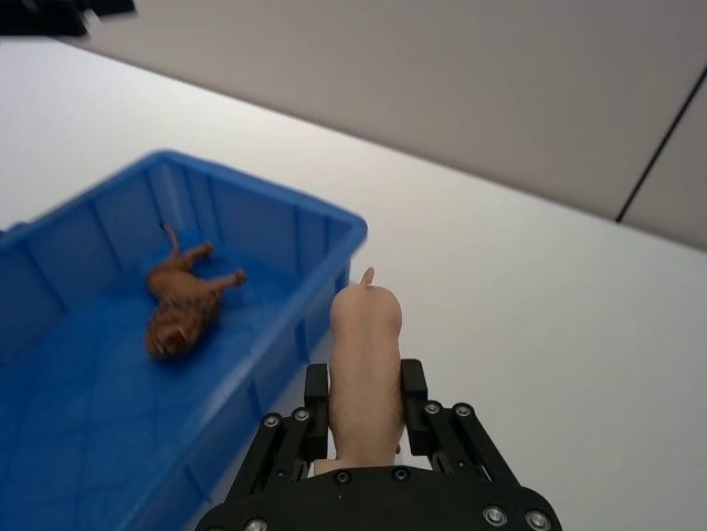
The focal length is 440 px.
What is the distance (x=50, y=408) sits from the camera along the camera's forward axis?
24.8cm

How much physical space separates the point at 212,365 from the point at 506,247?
26.0 centimetres

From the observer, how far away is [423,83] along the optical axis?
0.438 metres

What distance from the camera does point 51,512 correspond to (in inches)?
8.30

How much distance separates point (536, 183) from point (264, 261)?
0.285m

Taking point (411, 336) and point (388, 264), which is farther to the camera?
point (388, 264)

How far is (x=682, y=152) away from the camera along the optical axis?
0.358 meters

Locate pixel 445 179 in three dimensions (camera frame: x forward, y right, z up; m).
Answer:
(0.451, 0.098, 0.090)

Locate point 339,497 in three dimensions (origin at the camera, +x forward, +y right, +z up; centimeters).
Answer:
(10.4, -0.3, -5.6)

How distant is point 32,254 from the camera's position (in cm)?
25.9

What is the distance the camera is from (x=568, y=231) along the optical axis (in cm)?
40.1

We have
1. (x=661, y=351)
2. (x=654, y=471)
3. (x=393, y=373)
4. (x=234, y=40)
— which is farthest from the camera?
(x=234, y=40)

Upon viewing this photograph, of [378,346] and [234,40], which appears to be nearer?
[378,346]

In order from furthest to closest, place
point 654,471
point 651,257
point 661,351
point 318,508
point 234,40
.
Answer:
1. point 234,40
2. point 651,257
3. point 661,351
4. point 654,471
5. point 318,508

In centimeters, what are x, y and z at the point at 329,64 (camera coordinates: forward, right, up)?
(48.2, -2.4, 22.4)

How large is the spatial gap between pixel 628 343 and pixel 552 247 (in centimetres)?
10.5

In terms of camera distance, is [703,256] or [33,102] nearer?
[703,256]

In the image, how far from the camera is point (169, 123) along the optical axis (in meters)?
0.515

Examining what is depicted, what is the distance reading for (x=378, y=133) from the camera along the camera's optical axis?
502mm

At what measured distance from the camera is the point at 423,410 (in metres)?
0.149

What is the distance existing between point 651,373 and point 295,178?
34.2 centimetres

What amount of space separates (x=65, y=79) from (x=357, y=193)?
46.5 cm

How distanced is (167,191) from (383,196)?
197 millimetres
